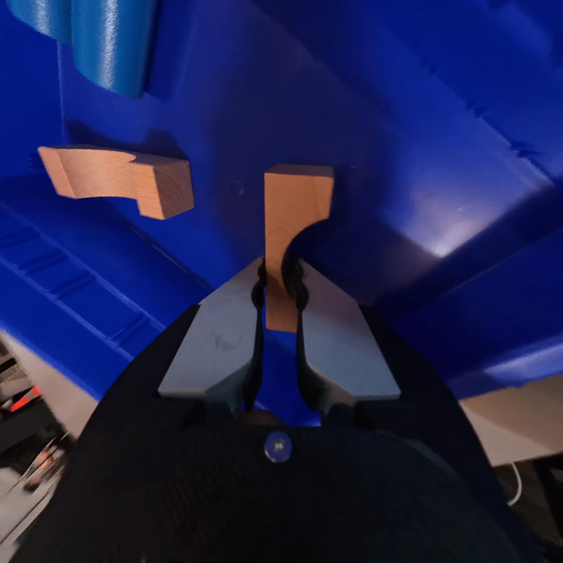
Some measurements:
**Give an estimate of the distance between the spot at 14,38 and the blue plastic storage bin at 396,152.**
0.205 meters.

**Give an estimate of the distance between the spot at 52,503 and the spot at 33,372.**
0.942 meters.

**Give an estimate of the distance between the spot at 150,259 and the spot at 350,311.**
0.167 meters.

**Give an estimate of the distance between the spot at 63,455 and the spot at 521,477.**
5.933 meters.

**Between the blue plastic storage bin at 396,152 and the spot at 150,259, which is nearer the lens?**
The blue plastic storage bin at 396,152.

